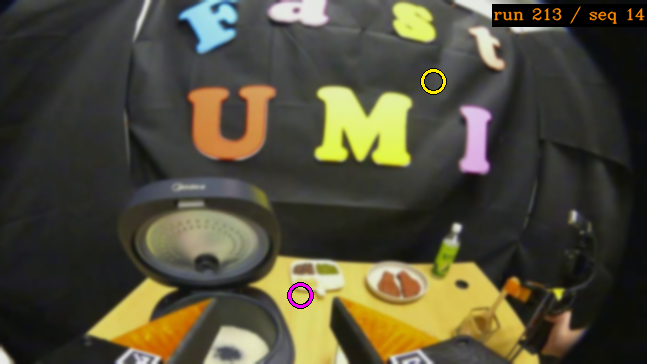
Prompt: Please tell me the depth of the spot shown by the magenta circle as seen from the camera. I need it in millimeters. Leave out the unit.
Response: 547

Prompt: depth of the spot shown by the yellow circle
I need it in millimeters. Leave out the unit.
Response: 734

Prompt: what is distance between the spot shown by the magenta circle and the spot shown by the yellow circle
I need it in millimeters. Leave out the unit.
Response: 883

